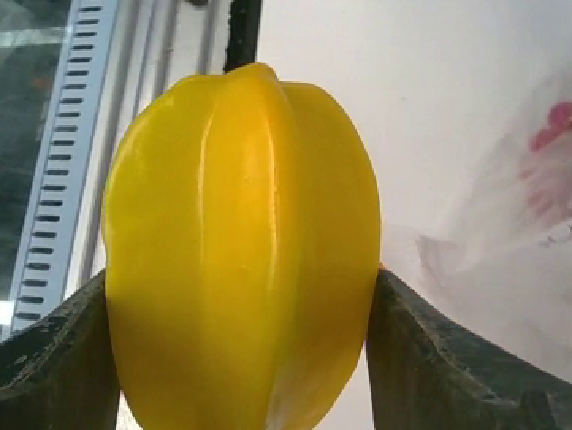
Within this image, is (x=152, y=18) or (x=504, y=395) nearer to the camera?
(x=504, y=395)

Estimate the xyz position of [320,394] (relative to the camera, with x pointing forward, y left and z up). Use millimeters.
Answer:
(123, -7, -36)

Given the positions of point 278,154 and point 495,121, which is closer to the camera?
point 278,154

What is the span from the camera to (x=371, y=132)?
39.6 cm

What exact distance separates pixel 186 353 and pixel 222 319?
1.2 centimetres

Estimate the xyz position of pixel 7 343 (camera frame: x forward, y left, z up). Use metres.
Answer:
(0.096, 0.044, -0.020)

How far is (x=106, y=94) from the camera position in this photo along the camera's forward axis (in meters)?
0.434

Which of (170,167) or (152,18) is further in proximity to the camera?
(152,18)

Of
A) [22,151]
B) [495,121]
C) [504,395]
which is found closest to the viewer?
[504,395]

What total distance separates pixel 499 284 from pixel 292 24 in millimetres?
263

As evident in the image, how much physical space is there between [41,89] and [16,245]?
0.118 m

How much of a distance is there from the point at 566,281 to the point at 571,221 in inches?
1.05

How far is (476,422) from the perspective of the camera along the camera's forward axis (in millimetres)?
75

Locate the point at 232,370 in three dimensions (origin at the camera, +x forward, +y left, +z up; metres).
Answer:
(0.108, 0.010, -0.027)

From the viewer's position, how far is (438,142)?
387 mm

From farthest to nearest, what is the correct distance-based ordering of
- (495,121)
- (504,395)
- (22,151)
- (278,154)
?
(22,151) > (495,121) > (278,154) > (504,395)

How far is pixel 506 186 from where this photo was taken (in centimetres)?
37.1

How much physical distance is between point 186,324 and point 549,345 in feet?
0.465

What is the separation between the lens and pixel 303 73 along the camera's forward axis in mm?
417

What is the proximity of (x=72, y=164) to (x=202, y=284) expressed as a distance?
0.345 m

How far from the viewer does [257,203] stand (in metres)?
0.104

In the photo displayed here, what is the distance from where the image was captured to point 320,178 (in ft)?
0.369

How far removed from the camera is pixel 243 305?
0.342 feet
